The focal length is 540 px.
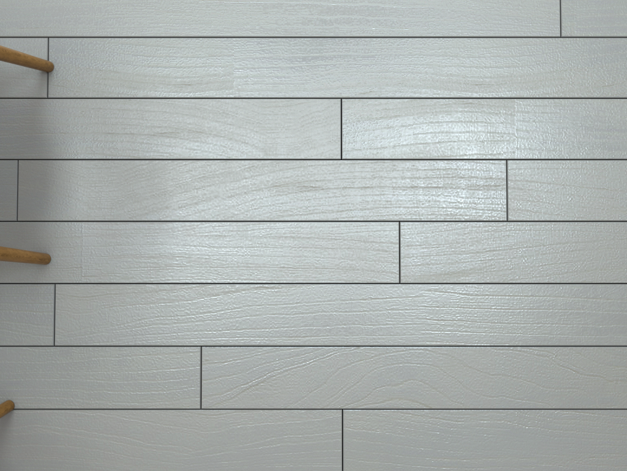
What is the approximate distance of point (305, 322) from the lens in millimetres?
1140

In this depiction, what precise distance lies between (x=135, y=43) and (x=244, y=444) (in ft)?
2.87

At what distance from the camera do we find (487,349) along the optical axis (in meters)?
1.14

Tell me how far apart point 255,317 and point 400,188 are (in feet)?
1.35

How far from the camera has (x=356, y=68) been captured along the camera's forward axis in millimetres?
1157

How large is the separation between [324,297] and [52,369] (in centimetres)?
59

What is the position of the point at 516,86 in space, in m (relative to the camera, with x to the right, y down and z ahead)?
(0.43, -0.28, 1.16)

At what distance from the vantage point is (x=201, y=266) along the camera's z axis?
1.14m

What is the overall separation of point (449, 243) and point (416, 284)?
111 millimetres

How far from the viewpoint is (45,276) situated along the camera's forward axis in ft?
3.75

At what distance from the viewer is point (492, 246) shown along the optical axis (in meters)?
1.15

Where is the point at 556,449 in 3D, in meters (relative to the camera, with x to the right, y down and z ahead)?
(0.51, 0.48, 1.13)

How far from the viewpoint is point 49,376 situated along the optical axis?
3.73 feet

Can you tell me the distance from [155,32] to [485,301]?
90cm

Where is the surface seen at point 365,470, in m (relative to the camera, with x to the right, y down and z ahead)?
(0.11, 0.52, 1.13)

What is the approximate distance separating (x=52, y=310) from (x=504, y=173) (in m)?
1.00

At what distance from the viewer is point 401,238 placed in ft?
3.76

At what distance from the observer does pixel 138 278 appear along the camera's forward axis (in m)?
1.14
